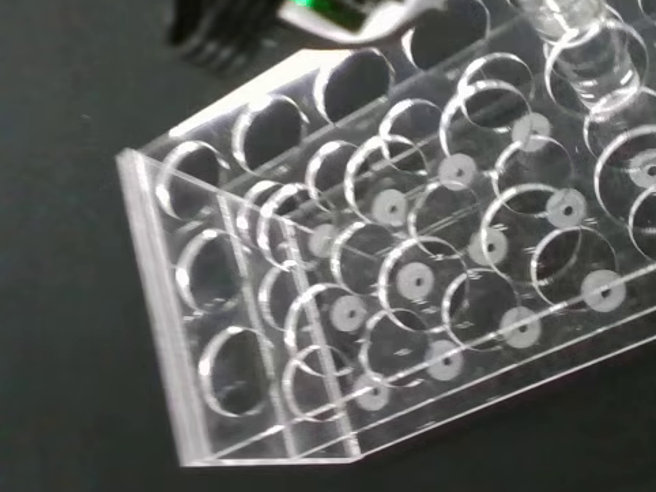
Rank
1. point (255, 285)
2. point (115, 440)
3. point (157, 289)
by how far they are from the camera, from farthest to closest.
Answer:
point (115, 440), point (255, 285), point (157, 289)

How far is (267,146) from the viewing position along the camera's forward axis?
277 millimetres

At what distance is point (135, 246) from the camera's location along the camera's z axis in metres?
0.303

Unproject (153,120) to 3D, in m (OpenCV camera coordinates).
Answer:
(-0.065, -0.047, 0.311)

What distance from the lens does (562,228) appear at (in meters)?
0.226

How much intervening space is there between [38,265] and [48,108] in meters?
0.065

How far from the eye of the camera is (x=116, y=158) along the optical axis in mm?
316

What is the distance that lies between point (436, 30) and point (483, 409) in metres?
0.117

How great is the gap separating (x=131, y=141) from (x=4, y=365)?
0.097 meters

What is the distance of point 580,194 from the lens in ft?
0.740

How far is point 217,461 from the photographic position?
0.670 ft

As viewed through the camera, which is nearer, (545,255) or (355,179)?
(545,255)

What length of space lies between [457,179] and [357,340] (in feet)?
0.186

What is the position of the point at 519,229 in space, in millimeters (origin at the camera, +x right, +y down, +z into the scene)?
(54, -5, 232)

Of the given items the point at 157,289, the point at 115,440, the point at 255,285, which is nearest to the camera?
the point at 157,289

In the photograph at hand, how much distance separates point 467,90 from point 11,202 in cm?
19.3

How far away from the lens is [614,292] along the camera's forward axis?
0.217 metres

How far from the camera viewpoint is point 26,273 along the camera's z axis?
32.6cm

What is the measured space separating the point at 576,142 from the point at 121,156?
0.558ft

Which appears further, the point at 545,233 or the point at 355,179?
the point at 355,179

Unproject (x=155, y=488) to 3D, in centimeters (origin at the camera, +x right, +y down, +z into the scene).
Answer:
(-5.5, 7.8, 27.5)

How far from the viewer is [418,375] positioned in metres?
0.239

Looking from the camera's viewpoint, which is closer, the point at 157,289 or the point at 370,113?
the point at 157,289
